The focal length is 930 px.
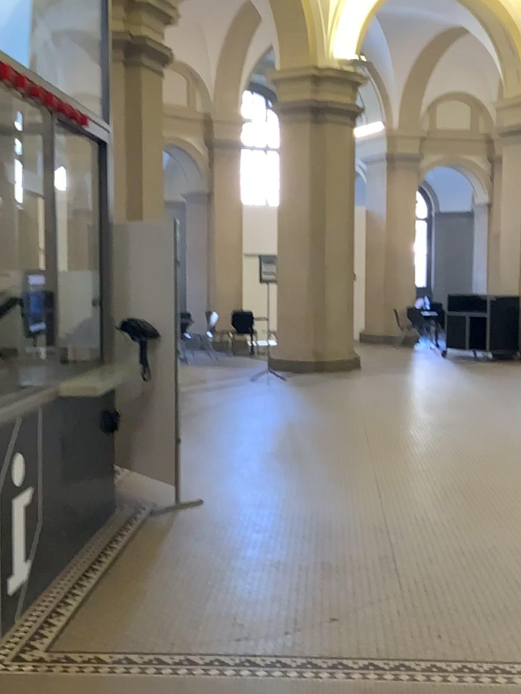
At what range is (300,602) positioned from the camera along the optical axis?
4359 mm

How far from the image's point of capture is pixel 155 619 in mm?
4162

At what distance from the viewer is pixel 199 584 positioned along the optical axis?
4567 mm

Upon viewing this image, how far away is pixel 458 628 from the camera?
13.3 ft

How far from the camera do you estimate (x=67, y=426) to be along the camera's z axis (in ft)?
16.1

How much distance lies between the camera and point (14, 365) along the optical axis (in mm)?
4635
